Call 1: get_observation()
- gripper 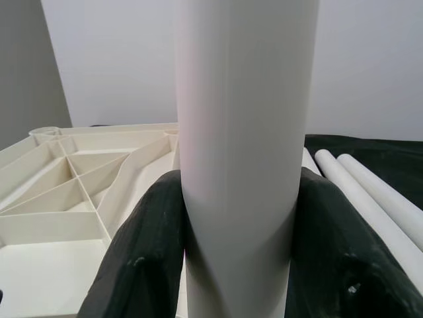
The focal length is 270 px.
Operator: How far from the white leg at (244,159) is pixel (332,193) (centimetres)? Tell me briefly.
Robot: Best guess: 2.6 centimeters.
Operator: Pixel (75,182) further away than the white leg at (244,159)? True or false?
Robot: True.
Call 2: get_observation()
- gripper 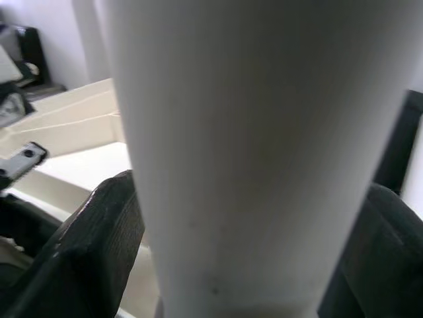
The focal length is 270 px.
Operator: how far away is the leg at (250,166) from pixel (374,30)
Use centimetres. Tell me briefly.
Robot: approx 3.2 centimeters
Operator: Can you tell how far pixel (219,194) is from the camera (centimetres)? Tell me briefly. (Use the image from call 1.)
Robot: Depth: 6.5 centimeters.
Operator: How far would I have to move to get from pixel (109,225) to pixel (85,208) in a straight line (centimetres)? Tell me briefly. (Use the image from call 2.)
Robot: That's roughly 0.9 centimeters.
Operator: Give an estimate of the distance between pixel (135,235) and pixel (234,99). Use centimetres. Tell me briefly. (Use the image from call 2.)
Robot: Best guess: 4.8 centimeters.
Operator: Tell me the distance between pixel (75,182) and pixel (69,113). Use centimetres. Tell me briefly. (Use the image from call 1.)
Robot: 50.8 centimeters or so.
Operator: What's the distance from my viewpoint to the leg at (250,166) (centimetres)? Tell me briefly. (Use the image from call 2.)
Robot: Close to 5.3 centimeters.
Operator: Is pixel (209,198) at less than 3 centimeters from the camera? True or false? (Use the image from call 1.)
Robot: False.
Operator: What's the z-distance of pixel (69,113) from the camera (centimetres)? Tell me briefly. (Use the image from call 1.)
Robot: About 73.4 centimeters.
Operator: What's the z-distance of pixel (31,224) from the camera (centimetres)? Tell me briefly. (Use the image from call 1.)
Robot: It's 24.1 centimeters away.
